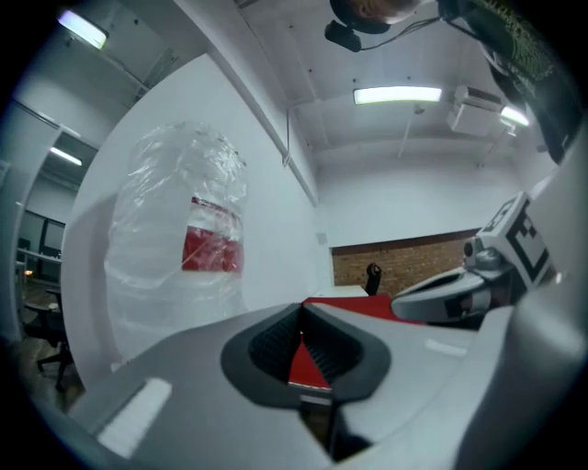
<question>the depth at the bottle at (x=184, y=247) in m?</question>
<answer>0.14 metres</answer>
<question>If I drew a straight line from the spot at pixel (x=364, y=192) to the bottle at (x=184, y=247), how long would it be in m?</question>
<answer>2.44 metres</answer>
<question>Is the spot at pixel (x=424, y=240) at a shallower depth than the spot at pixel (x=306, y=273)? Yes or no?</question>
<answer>no</answer>
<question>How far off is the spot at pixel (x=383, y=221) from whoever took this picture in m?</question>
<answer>1.95 metres</answer>
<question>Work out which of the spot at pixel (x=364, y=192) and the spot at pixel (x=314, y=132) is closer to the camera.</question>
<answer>the spot at pixel (x=314, y=132)</answer>
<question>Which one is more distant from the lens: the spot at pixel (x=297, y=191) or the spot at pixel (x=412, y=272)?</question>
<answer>the spot at pixel (x=412, y=272)</answer>
